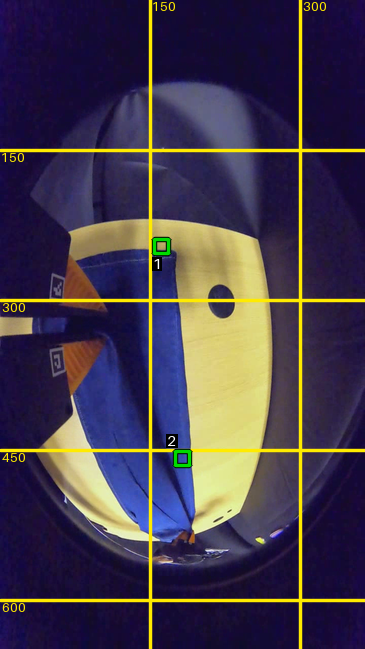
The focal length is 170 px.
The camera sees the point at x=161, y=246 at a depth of 22.6 centimetres.
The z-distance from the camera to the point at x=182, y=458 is 21.0 centimetres.
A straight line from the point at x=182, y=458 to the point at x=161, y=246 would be 35.3 centimetres long.
